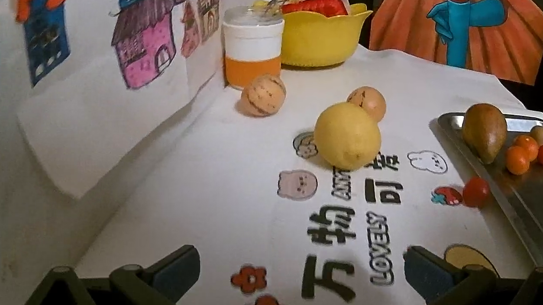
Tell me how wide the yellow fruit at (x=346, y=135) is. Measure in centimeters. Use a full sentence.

Measured across, the yellow fruit at (x=346, y=135) comes to 5.6 centimeters.

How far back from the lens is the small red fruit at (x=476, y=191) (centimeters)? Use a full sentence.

The small red fruit at (x=476, y=191) is at a depth of 23.5 centimeters.

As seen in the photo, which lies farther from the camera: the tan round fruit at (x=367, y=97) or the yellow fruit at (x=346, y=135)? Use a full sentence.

From the camera's viewpoint, the farther of the tan round fruit at (x=367, y=97) and the yellow fruit at (x=346, y=135) is the tan round fruit.

